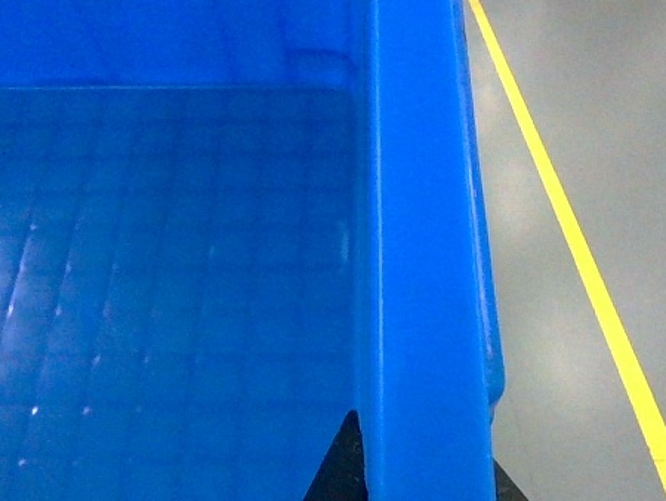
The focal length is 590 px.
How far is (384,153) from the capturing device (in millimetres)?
92

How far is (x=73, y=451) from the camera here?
231mm

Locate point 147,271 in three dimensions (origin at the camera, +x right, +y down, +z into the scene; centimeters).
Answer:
(-8.3, 1.0, 26.8)

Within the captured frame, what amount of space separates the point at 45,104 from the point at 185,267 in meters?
0.125

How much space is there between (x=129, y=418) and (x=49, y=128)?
0.160 metres

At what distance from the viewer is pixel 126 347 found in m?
0.251

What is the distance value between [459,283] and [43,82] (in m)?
0.302

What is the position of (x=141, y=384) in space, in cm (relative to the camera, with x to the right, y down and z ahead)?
(-7.8, 5.5, 24.3)

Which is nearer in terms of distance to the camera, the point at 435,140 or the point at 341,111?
the point at 435,140

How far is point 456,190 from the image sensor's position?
0.295 ft

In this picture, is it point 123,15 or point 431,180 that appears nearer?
point 431,180

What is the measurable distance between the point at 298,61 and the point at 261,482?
0.196 meters

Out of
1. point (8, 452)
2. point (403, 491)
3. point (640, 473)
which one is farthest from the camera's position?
point (640, 473)

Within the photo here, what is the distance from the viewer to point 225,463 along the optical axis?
0.226m

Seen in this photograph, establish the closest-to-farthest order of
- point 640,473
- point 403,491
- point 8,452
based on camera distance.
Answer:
point 403,491, point 8,452, point 640,473

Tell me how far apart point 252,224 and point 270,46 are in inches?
3.39

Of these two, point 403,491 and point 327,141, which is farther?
point 327,141

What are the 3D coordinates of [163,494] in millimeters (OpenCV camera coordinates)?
(-64, 92, 222)

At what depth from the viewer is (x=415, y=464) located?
0.071 m

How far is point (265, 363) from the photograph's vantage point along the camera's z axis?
246 millimetres

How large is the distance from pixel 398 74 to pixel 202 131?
0.218 meters

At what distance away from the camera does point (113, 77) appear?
0.313 meters

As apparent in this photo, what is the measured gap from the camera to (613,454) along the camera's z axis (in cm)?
121.0
